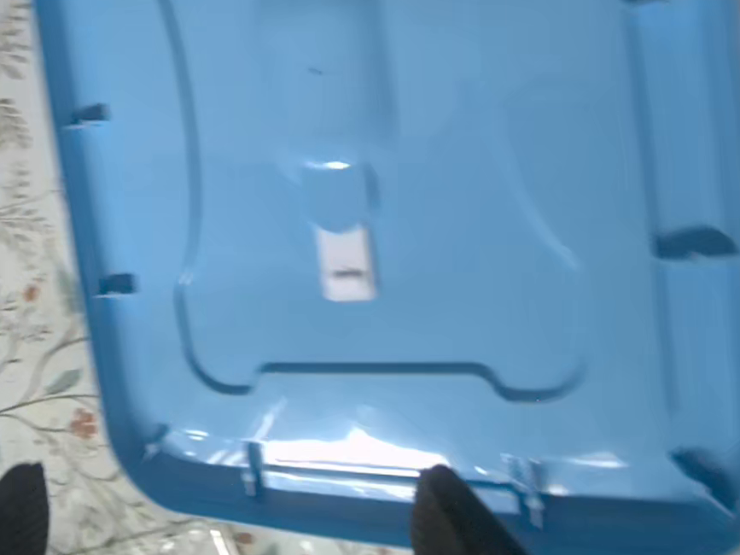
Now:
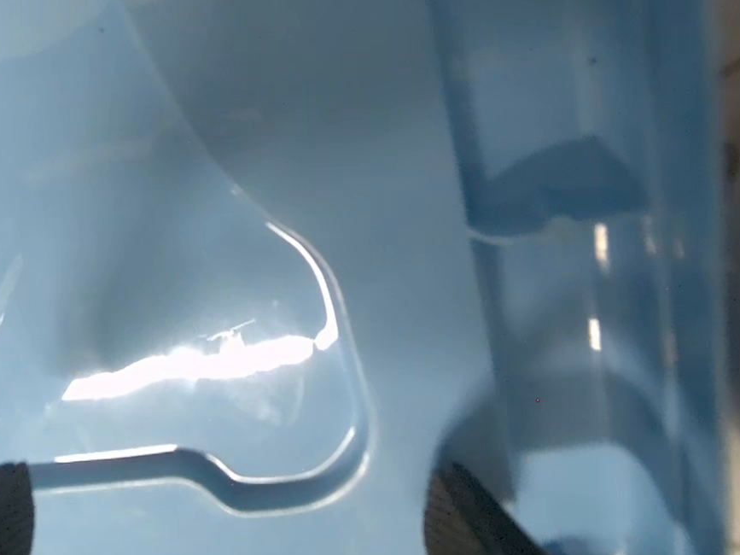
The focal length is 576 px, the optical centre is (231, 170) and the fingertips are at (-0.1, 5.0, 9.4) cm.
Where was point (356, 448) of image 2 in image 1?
[578, 373]
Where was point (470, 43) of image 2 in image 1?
[658, 172]
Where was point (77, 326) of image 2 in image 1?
[437, 284]
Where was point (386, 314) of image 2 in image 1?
[606, 297]
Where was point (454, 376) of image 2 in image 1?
[639, 336]
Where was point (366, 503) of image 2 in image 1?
[580, 406]
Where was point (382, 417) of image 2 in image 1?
[597, 357]
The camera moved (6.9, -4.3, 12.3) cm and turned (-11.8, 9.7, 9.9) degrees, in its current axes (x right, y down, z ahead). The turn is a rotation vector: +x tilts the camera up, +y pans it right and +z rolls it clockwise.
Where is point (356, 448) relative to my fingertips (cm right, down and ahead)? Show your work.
Same point in image 1: (578, 373)
Lens distortion: small
With the camera's turn undone = (578, 373) rotated by (11.8, -9.7, -9.9) degrees = (463, 190)
Disparity in y = 190 - 448 = -258 px
Pixels from centre = 190 - 170 = 20 px
Depth = (focal length · move down - pixels from centre · move ahead) / disparity = (576 · (-4.3) - 20 · 12.3) / (-258) = (-2476.8 - 246) / (-258) = -2722.8 / (-258) = 10.6 cm
Right of the camera ≈ 2.3 cm
Down from the camera ≈ 4.8 cm
From the fingertips = (right, down, depth) - fingertips = (2.3, 4.8, 10.6) - (-0.1, 5.0, 9.4) = (2.4, -0.2, 1.2) cm
Would closing now pinch that exact spot? maybe
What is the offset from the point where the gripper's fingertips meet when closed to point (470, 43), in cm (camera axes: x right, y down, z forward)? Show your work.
Same point in image 1: (658, 172)
Lens distortion: small, but non-square pixels can throw off triangulation
Depth ≈ 7.6 cm
Right of the camera = (x - centre x) · depth / focal length = (470 - 231) · 7.6 / 576 = 3.2 cm
Down from the camera = (y - centre y) · depth / focal length = (43 - 170) · 7.6 / 576 = -1.7 cm
From the fingertips = (right, down, depth) - fingertips = (3.2, -1.7, 7.6) - (-0.1, 5.0, 9.4) = (3.3, -6.7, -1.8) cm
Would closing now pinch that exact spot? no
